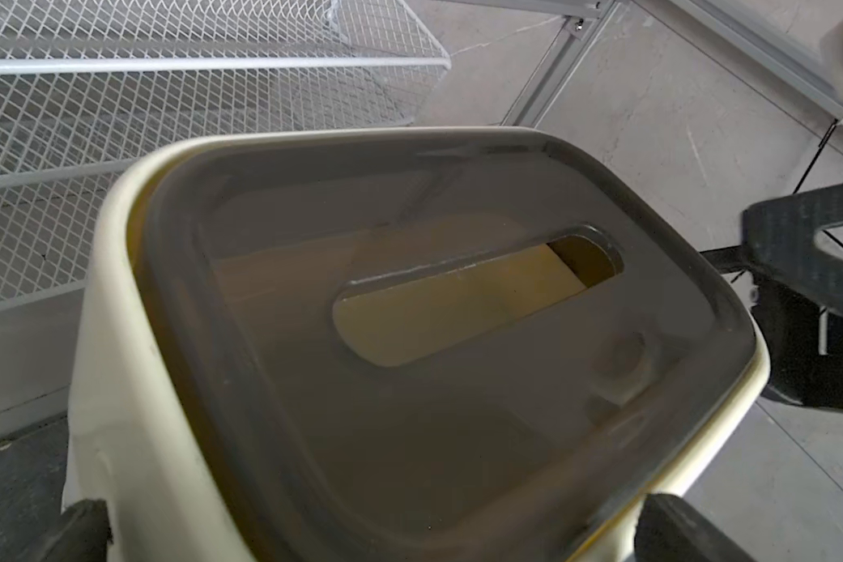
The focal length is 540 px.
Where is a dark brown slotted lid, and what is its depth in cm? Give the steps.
Pixel: (343, 303)
Edge pixels: (243, 144), (591, 535)
Size in pixels = √((591 - 243)² + (535 - 144)²) = 523 px
Physical size ≈ 10.6 cm
Distance from the camera = focal length · physical size / size in pixels = 540 · 10.6 / 523 = 10.9 cm
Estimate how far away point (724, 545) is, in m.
0.08
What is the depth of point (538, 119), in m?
0.76
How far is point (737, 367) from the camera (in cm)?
14.7
